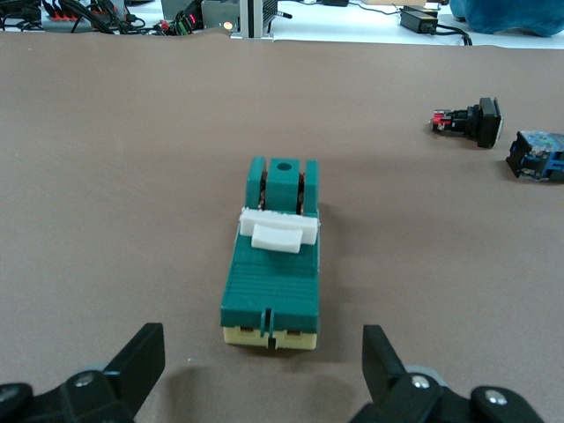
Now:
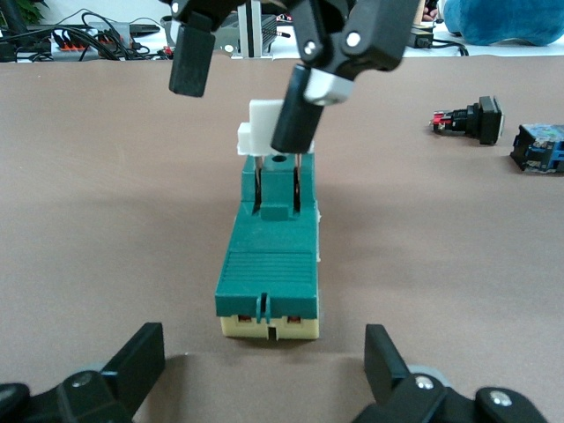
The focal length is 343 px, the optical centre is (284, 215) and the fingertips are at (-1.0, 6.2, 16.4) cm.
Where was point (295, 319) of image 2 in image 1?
[295, 332]
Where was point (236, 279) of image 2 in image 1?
[241, 292]
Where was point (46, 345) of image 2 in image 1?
[51, 347]
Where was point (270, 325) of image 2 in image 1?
[271, 336]
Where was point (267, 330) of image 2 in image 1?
[267, 340]
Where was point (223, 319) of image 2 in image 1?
[226, 328]
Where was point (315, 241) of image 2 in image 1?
[316, 255]
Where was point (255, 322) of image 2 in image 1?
[258, 334]
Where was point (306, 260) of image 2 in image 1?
[308, 276]
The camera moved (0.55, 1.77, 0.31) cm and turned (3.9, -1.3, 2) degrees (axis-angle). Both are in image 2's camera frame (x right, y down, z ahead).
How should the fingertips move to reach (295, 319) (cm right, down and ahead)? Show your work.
Same point in image 1: (295, 332)
Lens distortion: small
Corrected for the turn = (295, 332) rotated by (-3.9, 1.3, -2) degrees = (308, 358)
Shift in y = 358 - 319 = 39 px
Pixels from centre = 358 - 215 = 143 px
Depth = (focal length * move down - pixels from centre * move ahead) / shift = (343 * 1.77 - 143 * 0.31) / 39 = (607.11 - 44.33) / 39 = 562.78 / 39 = 14.4 cm
Right of the camera = (x - centre x) * depth / focal length = (295 - 284) * 14.4 / 343 = 0.5 cm
Down from the camera = (y - centre y) * depth / focal length = (319 - 215) * 14.4 / 343 = 4.4 cm
Offset = (right, down, depth) - fingertips = (0.5, 4.4, 14.4) - (-1.0, 6.2, 16.4) = (1.5, -1.8, -2.0) cm
Would closing now pinch that exact spot? no
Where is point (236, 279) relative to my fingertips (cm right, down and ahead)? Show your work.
Same point in image 1: (241, 292)
Lens distortion: small
Corrected for the turn = (241, 292) rotated by (-3.9, 1.3, -2) degrees = (251, 318)
Shift in y = 318 - 279 = 39 px
Pixels from centre = 318 - 215 = 103 px
Depth = (focal length * move down - pixels from centre * move ahead) / shift = (343 * 1.77 - 103 * 0.31) / 39 = (607.11 - 31.93) / 39 = 575.18 / 39 = 14.7 cm
Right of the camera = (x - centre x) * depth / focal length = (236 - 284) * 14.7 / 343 = -2.1 cm
Down from the camera = (y - centre y) * depth / focal length = (279 - 215) * 14.7 / 343 = 2.7 cm
Offset = (right, down, depth) - fingertips = (-2.1, 2.7, 14.7) - (-1.0, 6.2, 16.4) = (-1.1, -3.5, -1.7) cm
Would closing now pinch that exact spot? no
